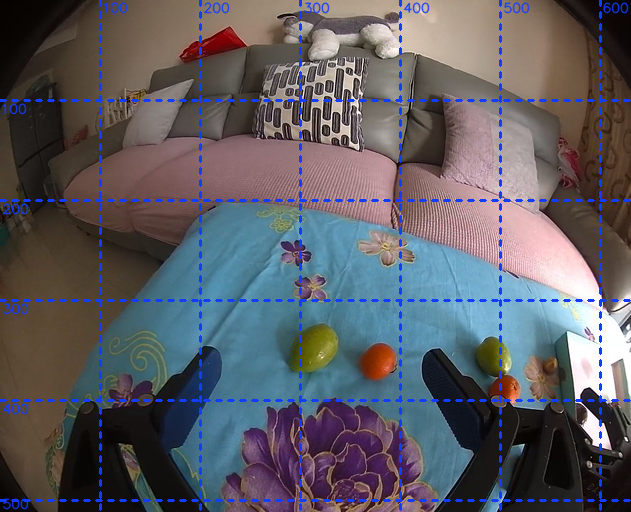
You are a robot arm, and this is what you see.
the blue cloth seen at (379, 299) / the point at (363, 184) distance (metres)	0.35
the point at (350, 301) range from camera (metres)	0.28
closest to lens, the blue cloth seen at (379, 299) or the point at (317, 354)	point at (317, 354)
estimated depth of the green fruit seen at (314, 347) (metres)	0.21
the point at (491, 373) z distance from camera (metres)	0.21
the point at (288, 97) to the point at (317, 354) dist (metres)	0.81
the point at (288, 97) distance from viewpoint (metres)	0.64
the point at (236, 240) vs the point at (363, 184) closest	point at (236, 240)
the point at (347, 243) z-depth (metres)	0.35
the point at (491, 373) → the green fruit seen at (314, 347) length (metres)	0.21
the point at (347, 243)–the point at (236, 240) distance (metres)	0.16
